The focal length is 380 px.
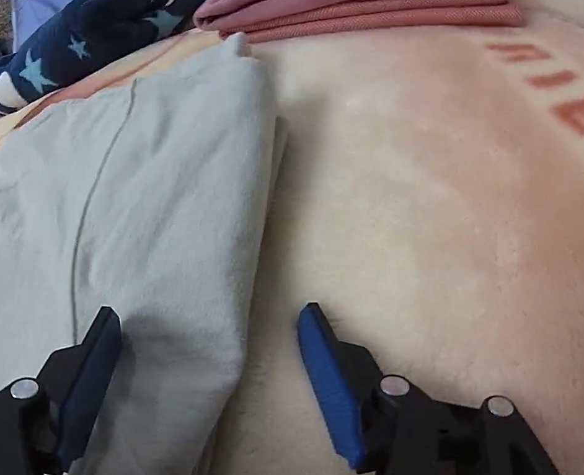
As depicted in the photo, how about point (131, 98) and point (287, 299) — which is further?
point (131, 98)

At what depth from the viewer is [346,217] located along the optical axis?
124mm

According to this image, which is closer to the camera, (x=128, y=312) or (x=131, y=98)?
(x=128, y=312)

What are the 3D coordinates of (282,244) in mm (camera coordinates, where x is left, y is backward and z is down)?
(3, -127, 2)

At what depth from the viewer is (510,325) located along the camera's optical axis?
0.086 metres

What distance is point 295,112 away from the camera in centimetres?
16.6

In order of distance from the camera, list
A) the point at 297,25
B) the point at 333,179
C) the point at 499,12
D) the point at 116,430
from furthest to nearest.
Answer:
the point at 297,25, the point at 499,12, the point at 333,179, the point at 116,430

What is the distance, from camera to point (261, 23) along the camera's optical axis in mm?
210

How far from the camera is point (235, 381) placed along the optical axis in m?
0.098

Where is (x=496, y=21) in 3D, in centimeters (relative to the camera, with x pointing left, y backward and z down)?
(-12.0, -16.1, -11.2)

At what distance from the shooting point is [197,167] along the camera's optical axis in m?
0.137

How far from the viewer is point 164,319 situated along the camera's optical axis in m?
0.108

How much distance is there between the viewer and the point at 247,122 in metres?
0.138

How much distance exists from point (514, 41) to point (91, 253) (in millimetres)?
226

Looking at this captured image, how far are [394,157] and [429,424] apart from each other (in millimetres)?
92

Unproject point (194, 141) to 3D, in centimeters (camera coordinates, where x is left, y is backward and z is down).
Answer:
(3.9, -14.6, -3.9)

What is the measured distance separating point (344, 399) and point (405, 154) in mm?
88

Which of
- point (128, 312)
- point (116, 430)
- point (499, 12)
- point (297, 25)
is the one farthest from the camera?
point (297, 25)

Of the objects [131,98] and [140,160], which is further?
[131,98]

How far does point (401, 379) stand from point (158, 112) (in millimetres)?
158

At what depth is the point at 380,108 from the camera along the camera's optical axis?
148 millimetres

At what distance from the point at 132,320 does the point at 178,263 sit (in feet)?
0.079

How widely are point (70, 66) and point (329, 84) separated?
28.7 cm
